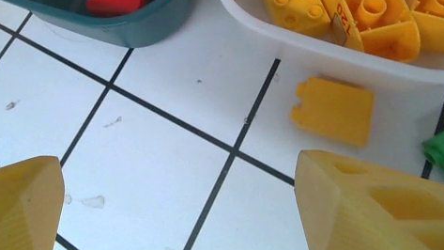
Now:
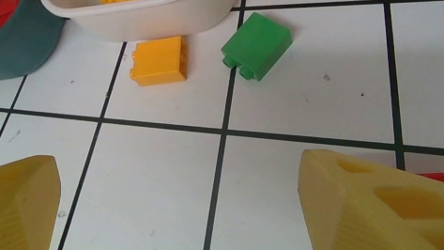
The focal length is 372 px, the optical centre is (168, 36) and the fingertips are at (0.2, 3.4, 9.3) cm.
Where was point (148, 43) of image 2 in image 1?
[323, 84]
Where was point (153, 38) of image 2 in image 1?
[329, 77]
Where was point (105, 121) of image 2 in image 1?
[240, 156]
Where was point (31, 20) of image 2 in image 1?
out of view
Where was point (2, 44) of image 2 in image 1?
[139, 21]
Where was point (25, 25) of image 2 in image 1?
[172, 3]
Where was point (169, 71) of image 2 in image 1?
[349, 137]
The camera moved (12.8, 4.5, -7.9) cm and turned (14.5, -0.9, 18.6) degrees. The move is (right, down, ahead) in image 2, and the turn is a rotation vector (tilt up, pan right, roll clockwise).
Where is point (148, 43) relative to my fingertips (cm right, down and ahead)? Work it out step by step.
Same point in image 1: (323, 84)
Lens distortion: small
Without the rotation = (323, 84) rotated by (-14.5, 0.9, -18.6) degrees = (361, 126)
Shift in x = 361 − 148 = 213 px
Pixels from centre = 361 − 168 = 193 px
Depth = (focal length × move right − pixels from centre × move ahead) / shift = (372 × 12.8 − 193 × (-7.9)) / 213 = (4761.6 − (-1524.7)) / 213 = 6286.3 / 213 = 29.5 cm
Right of the camera = (x − centre x) × depth / focal length = (148 − 168) × 29.5 / 372 = -1.6 cm
Down from the camera = (y − centre y) × depth / focal length = (43 − 36) × 29.5 / 372 = 0.6 cm
From the fingertips = (right, down, depth) − fingertips = (-1.6, 0.6, 29.5) − (0.2, 3.4, 9.3) = (-1.8, -2.8, 20.2) cm
If I closed now, would that point be between the fingertips? no
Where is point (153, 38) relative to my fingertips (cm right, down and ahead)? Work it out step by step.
Same point in image 1: (329, 77)
Lens distortion: small
Without the rotation = (329, 77) rotated by (-14.5, 0.9, -18.6) degrees = (364, 117)
Shift in x = 364 − 153 = 211 px
Pixels from centre = 364 − 168 = 196 px
Depth = (focal length × move right − pixels from centre × move ahead) / shift = (372 × 12.8 − 196 × (-7.9)) / 211 = (4761.6 − (-1548.4)) / 211 = 6310 / 211 = 29.9 cm
Right of the camera = (x − centre x) × depth / focal length = (153 − 168) × 29.9 / 372 = -1.2 cm
Down from the camera = (y − centre y) × depth / focal length = (38 − 36) × 29.9 / 372 = 0.2 cm
From the fingertips = (right, down, depth) − fingertips = (-1.2, 0.2, 29.9) − (0.2, 3.4, 9.3) = (-1.4, -3.2, 20.6) cm
If I closed now, would that point be between the fingertips? no
